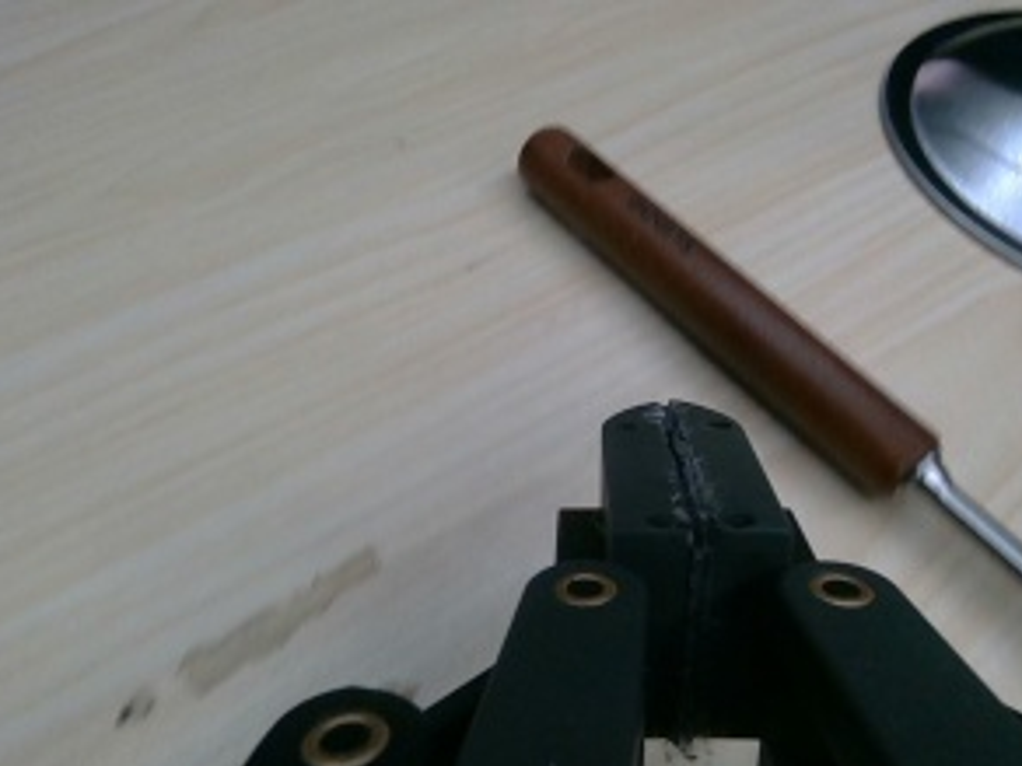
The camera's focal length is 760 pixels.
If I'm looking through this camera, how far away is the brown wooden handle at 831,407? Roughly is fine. 0.16 meters.
